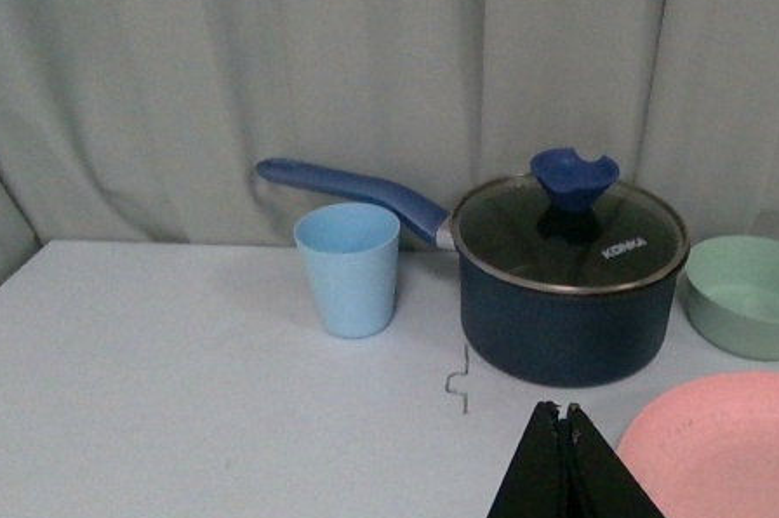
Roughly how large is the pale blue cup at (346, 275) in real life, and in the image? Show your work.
True size ≈ 10.2 cm
Edge pixels: (346, 204), (346, 338)
Size in the image = 338 - 204 = 134 px
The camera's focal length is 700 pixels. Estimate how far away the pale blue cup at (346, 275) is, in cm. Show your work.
Depth = focal length · true size / size in the image = 700 · 10.2 / 134 = 53.3 cm
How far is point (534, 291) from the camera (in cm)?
43.6
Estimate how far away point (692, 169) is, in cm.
56.1
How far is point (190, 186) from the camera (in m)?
0.577
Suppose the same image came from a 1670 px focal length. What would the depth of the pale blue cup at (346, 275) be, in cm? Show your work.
Depth = focal length · true size / size in the image = 1670 · 10.2 / 134 = 127.1 cm
